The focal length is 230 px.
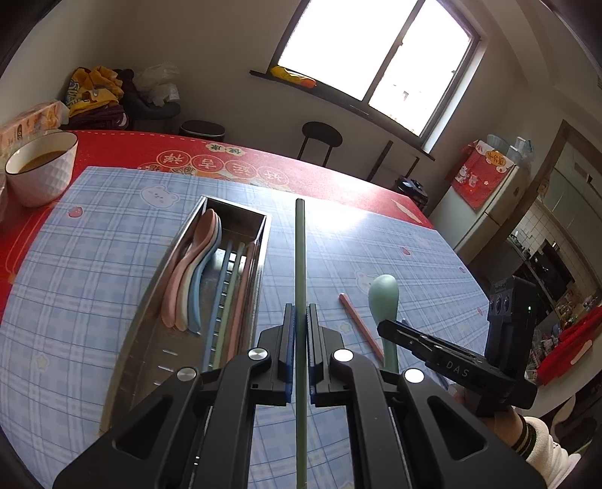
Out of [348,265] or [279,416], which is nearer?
[279,416]

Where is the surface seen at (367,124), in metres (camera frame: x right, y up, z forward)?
(0.446, 0.823, 1.309)

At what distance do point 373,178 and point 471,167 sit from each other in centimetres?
92.6

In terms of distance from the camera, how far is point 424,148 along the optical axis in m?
1.629

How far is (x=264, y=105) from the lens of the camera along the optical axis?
1.070 m

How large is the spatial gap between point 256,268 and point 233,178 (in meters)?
0.257

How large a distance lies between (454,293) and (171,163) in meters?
0.668

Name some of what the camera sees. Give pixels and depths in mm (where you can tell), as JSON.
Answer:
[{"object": "blue checked mat", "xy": [94, 245]}, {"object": "red tablecloth", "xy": [124, 147], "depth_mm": 354}, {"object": "tissue box", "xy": [29, 120]}, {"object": "white bowl", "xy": [41, 169]}, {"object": "green chopstick", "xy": [300, 256], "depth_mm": 134}, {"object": "steel utensil tray", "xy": [162, 263], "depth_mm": 180}]

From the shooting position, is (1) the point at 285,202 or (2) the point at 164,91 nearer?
(1) the point at 285,202

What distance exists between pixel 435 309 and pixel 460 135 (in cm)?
194.1

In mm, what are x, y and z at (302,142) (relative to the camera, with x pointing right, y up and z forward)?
(19, 648, 1292)

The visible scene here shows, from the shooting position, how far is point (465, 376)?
0.119 metres

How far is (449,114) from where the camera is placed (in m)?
1.359

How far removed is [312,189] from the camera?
1.679 feet

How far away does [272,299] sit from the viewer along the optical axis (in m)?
0.256

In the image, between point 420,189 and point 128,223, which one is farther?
point 420,189

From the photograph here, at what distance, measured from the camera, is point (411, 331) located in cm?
19.3

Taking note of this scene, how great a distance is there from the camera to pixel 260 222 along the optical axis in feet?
0.985
